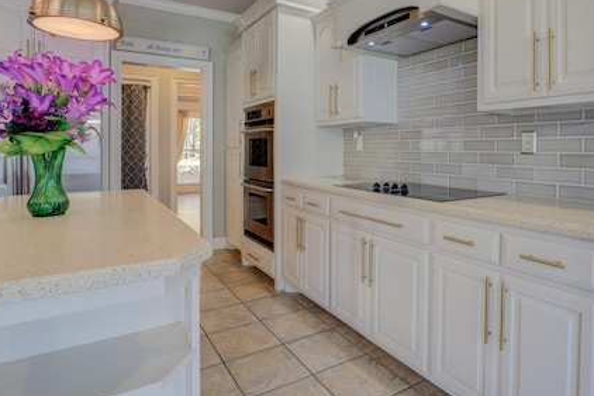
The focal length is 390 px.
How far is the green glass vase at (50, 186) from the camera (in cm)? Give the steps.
Endpoints: (44, 153), (48, 216)
Real size ≈ 23.4 cm
Size in the image = √((48 − 44)² + (216 − 153)²) = 63 px
Depth = focal length × real size / size in the image = 390 × 23.4 / 63 = 144.9 cm
